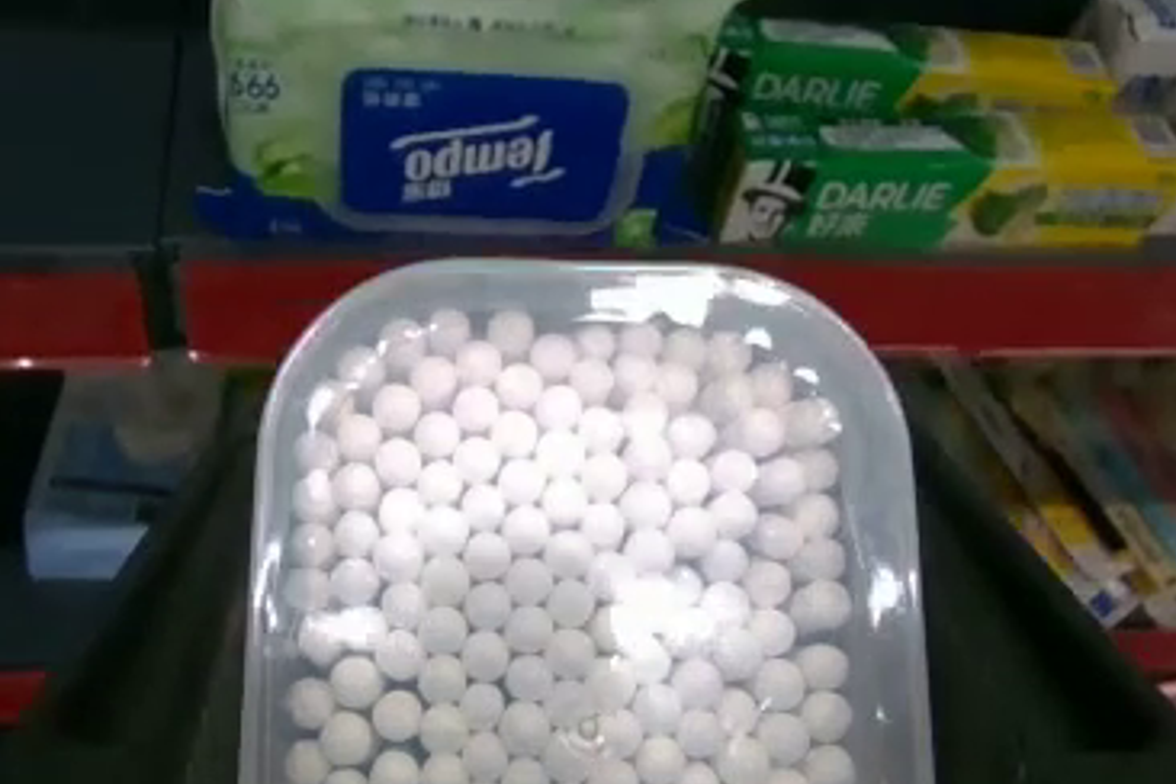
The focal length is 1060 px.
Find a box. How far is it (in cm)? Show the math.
Pixel: (978, 178)
Edge pixels: (951, 118), (953, 246)
Apparent size = √((953 − 951)² + (246 − 118)²) = 128 px
Physical size ≈ 5.0 cm
Depth = focal length × physical size / apparent size = 1060 × 5.0 / 128 = 41.4 cm
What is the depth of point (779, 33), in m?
0.42
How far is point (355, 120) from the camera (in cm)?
34.7
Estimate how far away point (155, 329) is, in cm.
41.2
